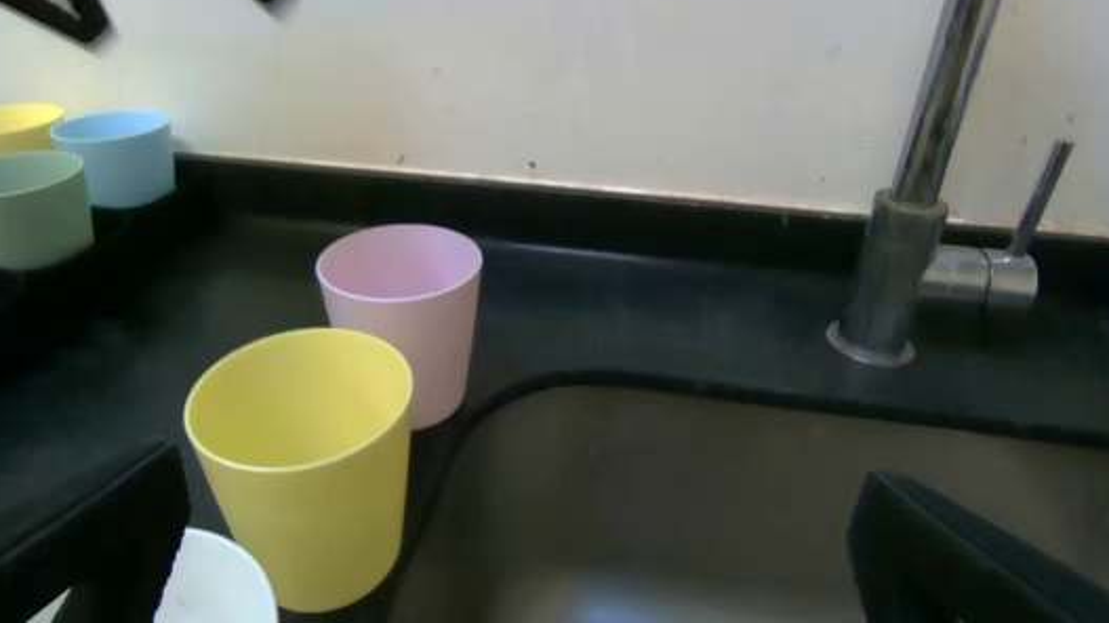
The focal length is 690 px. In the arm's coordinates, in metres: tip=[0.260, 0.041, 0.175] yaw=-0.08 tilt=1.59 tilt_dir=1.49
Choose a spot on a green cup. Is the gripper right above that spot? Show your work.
Green cup: pixel (11, 201)
Where the gripper would land: below the image
Offset right in the image ≈ -0.291 m
Offset up in the image ≈ 0.278 m
Image right, in the arm's axes = (cos(yaw), sin(yaw)) = (cos(-0.08), sin(-0.08)) = (0.997, -0.080)
Image up, in the arm's axes = (-sin(yaw), cos(yaw)) = (0.080, 0.997)
Move = offset right × image right + offset up × image up = -0.291 × (0.997, -0.080) + 0.278 × (0.080, 0.997) = (-0.268, 0.300) m
Target = tip + move = (0.260, 0.041) + (-0.268, 0.300) = (-0.008, 0.341) m
Distance to move = √((-0.268)² + 0.300²) = 0.402 m
Lined up (within 0.02 m)? 0.402 ≥ 0.02, so no
